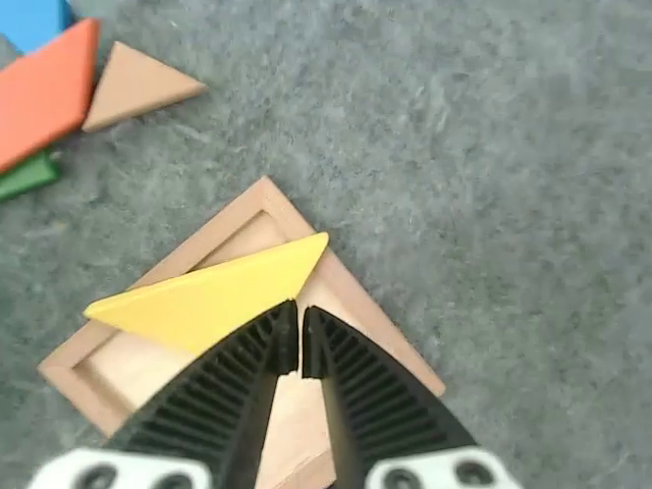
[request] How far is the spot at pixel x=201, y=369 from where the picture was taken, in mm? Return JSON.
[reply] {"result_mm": 99}
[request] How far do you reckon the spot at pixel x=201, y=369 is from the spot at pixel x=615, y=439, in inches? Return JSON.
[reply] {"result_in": 8.7}
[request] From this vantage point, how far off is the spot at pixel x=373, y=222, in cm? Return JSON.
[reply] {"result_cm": 20.3}
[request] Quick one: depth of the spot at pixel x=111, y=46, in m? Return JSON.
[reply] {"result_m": 0.201}
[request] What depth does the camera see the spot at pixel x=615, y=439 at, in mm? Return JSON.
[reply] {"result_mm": 223}
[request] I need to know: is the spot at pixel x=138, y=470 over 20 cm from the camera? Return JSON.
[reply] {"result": false}
